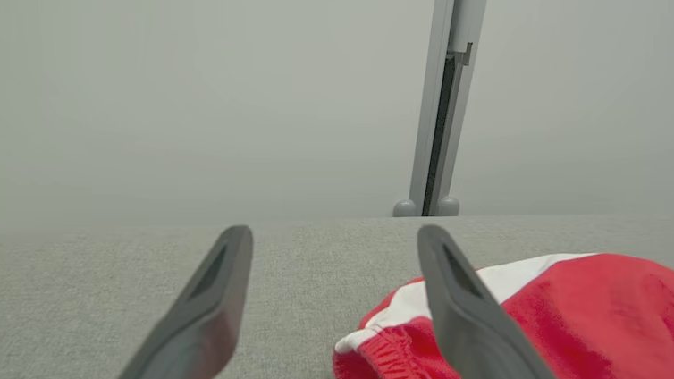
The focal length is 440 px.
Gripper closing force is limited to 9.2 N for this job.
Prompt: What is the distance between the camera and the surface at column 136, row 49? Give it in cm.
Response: 64.3

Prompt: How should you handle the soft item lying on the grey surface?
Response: Pinch a fold of the cloth gently between your fingers and lift it slowly so it doesn't slip or snag.

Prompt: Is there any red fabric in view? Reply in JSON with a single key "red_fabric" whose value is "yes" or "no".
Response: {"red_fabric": "yes"}

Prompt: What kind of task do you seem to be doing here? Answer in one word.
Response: Grasping

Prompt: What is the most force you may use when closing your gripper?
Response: You may use at most 9.2 N when closing your gripper.

